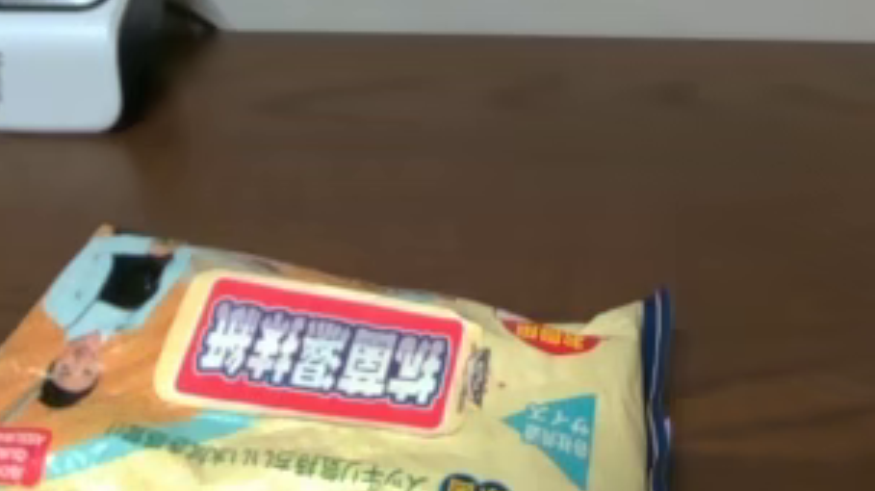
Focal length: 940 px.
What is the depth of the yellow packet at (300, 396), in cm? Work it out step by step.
Physical size ≈ 19.9 cm
Edges: (20, 325), (664, 489)
Size in pixels = sqrt((664 - 20)^2 + (489 - 325)^2) = 665 px
Distance from the camera = focal length * physical size / size in pixels = 940 * 19.9 / 665 = 28.1 cm
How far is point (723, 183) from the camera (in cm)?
44.1
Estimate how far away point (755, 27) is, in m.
0.58
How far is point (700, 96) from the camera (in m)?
0.52
